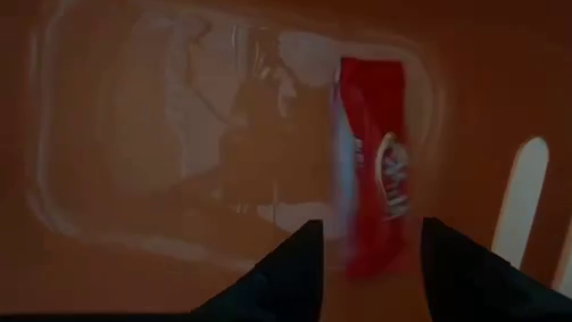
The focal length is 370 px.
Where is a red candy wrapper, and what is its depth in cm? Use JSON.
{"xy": [371, 80], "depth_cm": 14.7}
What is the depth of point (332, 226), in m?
0.163
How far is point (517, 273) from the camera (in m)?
0.069
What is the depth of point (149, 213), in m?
0.161
